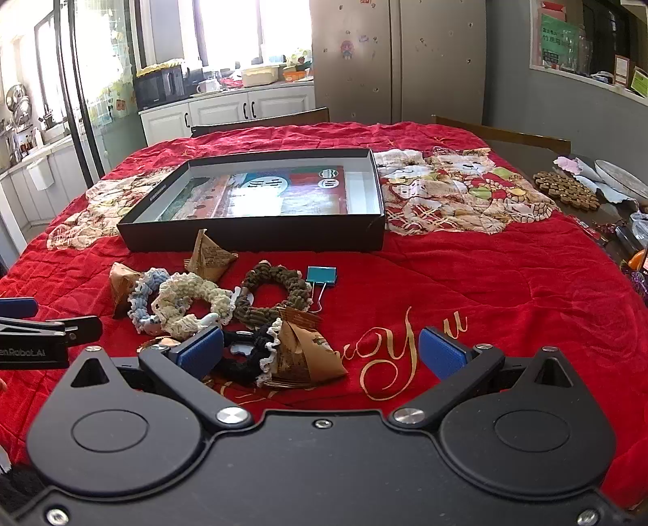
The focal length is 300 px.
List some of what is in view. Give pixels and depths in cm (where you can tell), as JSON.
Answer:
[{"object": "brown paper pyramid", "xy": [308, 351], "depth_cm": 18.0}, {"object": "blue scrunchie", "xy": [146, 293], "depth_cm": 24.8}, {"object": "brown scrunchie", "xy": [271, 297]}, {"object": "cream scrunchie", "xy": [190, 299], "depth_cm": 24.8}, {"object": "black box", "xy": [259, 234], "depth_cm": 30.5}, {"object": "black scrunchie", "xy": [255, 354], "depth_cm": 18.6}]

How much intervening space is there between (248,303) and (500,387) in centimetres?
20.0

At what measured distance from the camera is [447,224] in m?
0.338

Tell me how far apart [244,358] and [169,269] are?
16.0cm

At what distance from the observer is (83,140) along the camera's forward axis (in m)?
1.428

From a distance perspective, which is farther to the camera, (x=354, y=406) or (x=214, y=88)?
(x=214, y=88)

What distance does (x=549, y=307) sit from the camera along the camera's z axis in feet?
0.717

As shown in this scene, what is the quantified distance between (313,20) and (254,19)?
40.41 inches

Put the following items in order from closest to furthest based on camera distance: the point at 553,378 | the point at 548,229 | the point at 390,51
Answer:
the point at 553,378 < the point at 548,229 < the point at 390,51

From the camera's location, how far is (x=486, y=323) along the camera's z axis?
21.7 centimetres

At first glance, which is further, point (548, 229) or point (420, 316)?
point (548, 229)

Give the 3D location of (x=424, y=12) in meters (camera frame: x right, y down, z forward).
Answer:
(0.505, -1.197, 1.069)

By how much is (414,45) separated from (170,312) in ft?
5.154

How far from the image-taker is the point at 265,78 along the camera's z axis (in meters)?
1.790

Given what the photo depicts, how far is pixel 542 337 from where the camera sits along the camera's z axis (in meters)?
0.194

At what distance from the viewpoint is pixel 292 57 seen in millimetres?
1777

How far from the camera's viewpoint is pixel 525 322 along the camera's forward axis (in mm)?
207

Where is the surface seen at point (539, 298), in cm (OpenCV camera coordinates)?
(20.6, 4.2, 23.1)
